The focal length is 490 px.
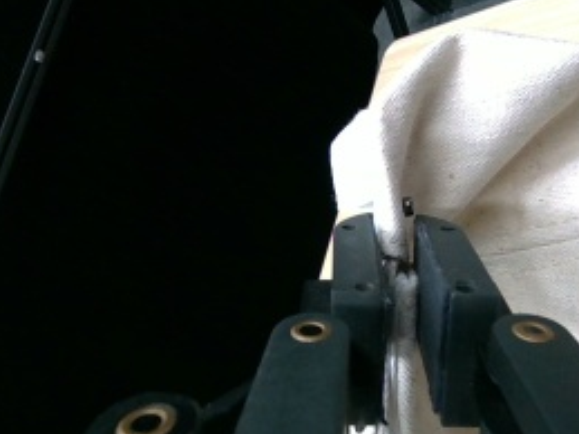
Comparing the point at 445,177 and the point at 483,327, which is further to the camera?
the point at 445,177

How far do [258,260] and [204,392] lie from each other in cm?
36.4

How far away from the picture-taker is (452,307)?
3.03 inches

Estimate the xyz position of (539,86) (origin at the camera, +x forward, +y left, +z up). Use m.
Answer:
(0.146, -0.080, 0.042)

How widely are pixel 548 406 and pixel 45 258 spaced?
117.7 cm

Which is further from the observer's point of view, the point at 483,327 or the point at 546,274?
the point at 546,274

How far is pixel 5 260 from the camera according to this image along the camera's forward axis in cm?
106.7

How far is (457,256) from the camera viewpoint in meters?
0.089

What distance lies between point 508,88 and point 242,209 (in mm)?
1158

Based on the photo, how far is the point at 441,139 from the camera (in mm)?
153

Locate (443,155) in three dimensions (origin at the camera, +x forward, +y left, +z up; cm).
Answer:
(15.5, -5.1, 2.0)

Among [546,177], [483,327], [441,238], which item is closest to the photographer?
[483,327]

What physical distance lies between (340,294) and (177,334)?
122.2 centimetres

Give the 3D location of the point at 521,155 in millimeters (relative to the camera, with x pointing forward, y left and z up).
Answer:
(168, -85, 23)

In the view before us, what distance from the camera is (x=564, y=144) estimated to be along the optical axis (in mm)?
169

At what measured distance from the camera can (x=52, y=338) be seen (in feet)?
3.666

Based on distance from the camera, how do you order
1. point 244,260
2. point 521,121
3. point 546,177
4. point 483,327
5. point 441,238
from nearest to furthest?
1. point 483,327
2. point 441,238
3. point 521,121
4. point 546,177
5. point 244,260

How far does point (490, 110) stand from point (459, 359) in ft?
0.323

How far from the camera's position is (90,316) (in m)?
1.148

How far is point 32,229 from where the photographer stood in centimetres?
108.3

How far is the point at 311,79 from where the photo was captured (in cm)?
136.1

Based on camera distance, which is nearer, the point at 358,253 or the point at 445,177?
the point at 358,253

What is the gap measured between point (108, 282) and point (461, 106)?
3.687ft
